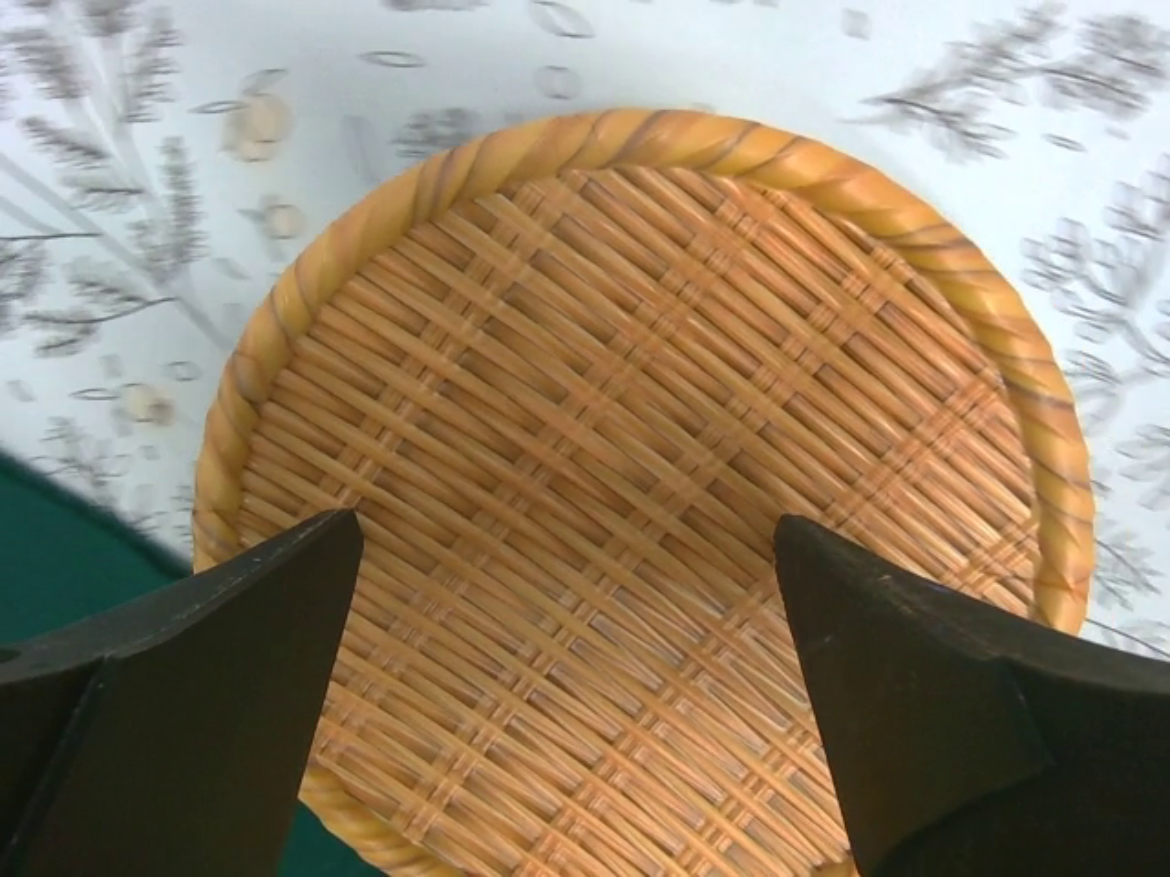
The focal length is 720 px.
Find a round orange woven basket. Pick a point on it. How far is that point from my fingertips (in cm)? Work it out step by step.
Where the fingertips would meet: pixel (563, 532), depth ≈ 14.9 cm
Round orange woven basket: pixel (604, 342), depth ≈ 14.4 cm
Forward = object depth − fingertip depth = 14.4 − 14.9 = -0.5 cm
Right of the fingertips ≈ 0.8 cm
Down from the fingertips ≈ -3.9 cm
Total distance = √(forward² + right² + down²) = √((-0.5)² + 0.8² + (-3.9)²) = 4.0 cm
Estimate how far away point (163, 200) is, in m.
0.151
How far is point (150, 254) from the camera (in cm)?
15.4
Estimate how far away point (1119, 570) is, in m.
0.159
